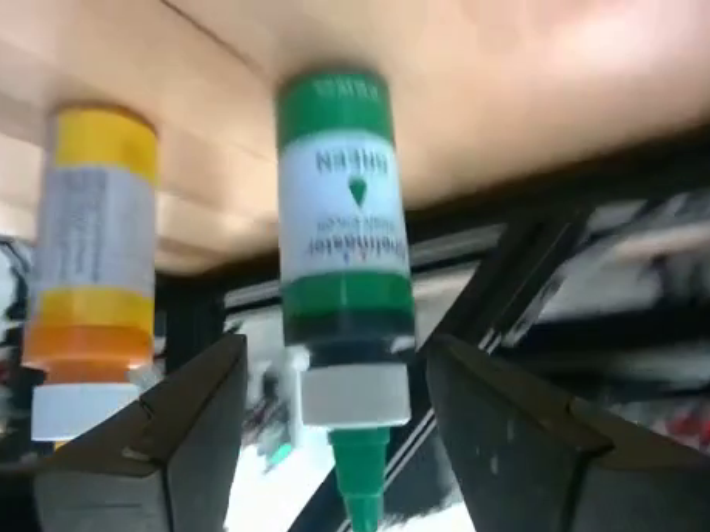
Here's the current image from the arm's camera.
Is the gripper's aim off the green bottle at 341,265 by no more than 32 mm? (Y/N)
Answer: Y.
